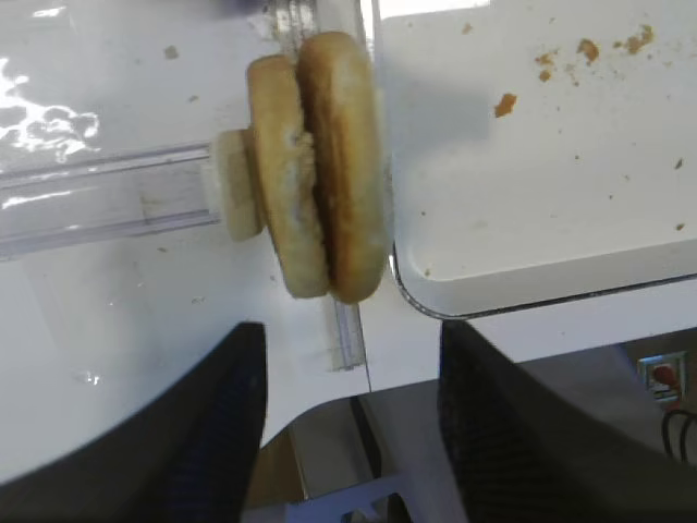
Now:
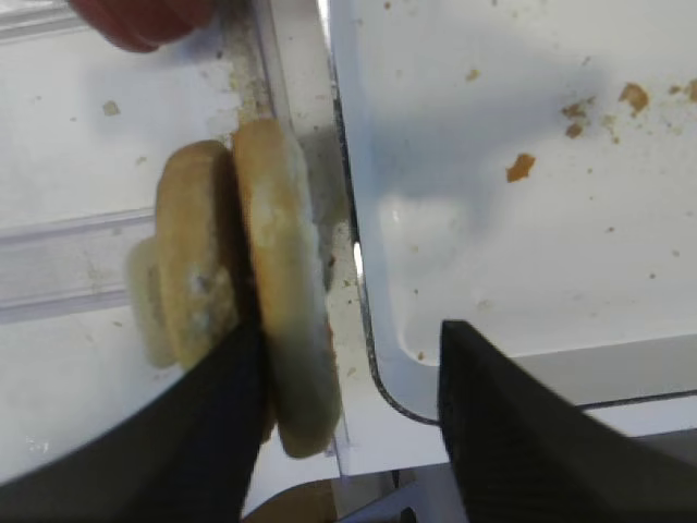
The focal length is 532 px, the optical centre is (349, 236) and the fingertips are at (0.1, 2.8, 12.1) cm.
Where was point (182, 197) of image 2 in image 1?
[275, 79]
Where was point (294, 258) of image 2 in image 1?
[368, 110]
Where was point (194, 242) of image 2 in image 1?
[288, 107]
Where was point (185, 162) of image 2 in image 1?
[267, 62]
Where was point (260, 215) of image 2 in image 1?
[341, 80]
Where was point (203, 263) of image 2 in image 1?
[295, 122]
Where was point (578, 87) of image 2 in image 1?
[546, 41]
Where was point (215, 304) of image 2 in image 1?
[302, 158]
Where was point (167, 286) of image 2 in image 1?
[266, 142]
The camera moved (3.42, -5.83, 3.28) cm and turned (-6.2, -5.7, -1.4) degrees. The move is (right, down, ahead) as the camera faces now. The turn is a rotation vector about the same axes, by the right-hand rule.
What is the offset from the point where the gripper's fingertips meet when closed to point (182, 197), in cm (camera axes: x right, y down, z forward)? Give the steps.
Same point in image 1: (275, 79)
Lens distortion: small
With the camera's turn undone = (275, 79) rotated by (6.2, 5.7, 1.4) degrees = (331, 15)
Shift in y = 15 - 197 = -182 px
Pixels from centre = 15 - 236 = -221 px
Depth = (focal length * move down - pixels from centre * move ahead) / shift = (532 * (-5.83) - (-221) * 3.28) / (-182) = (-3101.56 - (-724.88)) / (-182) = -2376.68 / (-182) = 13.1 cm
Right of the camera = (x - centre x) * depth / focal length = (182 - 349) * 13.1 / 532 = -4.1 cm
Down from the camera = (y - centre y) * depth / focal length = (197 - 236) * 13.1 / 532 = -1.0 cm
Offset = (right, down, depth) - fingertips = (-4.1, -1.0, 13.1) - (0.1, 2.8, 12.1) = (-4.2, -3.8, 1.0) cm
Between the fingers? no
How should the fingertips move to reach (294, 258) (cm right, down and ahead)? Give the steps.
Same point in image 1: (368, 110)
Lens distortion: small
With the camera's turn undone = (368, 110) rotated by (6.2, 5.7, 1.4) degrees = (427, 47)
Shift in y = 47 - 258 = -211 px
Pixels from centre = 47 - 236 = -189 px
Depth = (focal length * move down - pixels from centre * move ahead) / shift = (532 * (-5.83) - (-189) * 3.28) / (-211) = (-3101.56 - (-619.92)) / (-211) = -2481.64 / (-211) = 11.8 cm
Right of the camera = (x - centre x) * depth / focal length = (294 - 349) * 11.8 / 532 = -1.2 cm
Down from the camera = (y - centre y) * depth / focal length = (258 - 236) * 11.8 / 532 = 0.5 cm
Offset = (right, down, depth) - fingertips = (-1.2, 0.5, 11.8) - (0.1, 2.8, 12.1) = (-1.3, -2.3, -0.3) cm
Between the fingers? no
